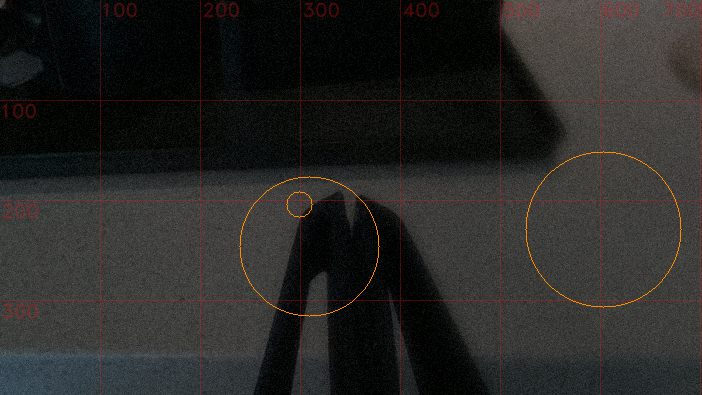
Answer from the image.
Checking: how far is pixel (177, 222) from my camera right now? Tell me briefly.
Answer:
About 13 in from the camera.
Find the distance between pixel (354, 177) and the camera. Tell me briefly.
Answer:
Roughly 15 in.
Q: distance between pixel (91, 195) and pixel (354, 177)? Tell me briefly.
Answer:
About 6 in apart.
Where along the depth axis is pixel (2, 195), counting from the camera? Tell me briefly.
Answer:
It's 14 in away.
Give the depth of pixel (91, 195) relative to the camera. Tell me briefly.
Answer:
The camera is 14 in from pixel (91, 195).
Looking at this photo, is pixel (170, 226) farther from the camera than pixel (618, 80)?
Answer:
Nope.
